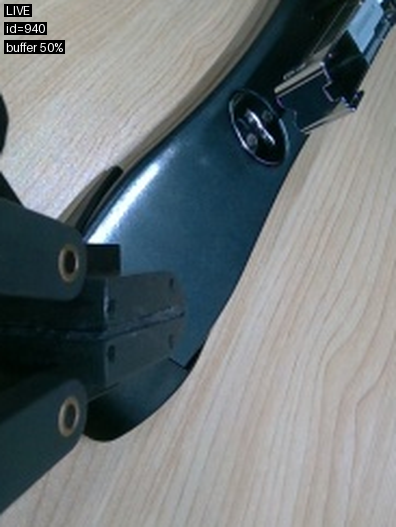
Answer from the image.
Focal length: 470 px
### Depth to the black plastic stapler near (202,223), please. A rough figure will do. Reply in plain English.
131 millimetres, roughly.

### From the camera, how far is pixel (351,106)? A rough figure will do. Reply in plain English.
About 142 millimetres.

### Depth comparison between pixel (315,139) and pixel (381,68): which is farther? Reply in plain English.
Pixel (381,68) is deeper.

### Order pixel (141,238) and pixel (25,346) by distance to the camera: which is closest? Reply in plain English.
It's pixel (25,346).

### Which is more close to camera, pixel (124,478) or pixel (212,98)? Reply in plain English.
The nearer one is pixel (124,478).

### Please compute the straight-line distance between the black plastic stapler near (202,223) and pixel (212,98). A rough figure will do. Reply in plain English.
Somewhere around 47 millimetres.

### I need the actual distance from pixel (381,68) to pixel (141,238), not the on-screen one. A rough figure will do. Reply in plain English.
Looks like 220 millimetres.

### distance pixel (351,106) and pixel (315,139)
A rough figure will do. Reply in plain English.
About 68 millimetres apart.

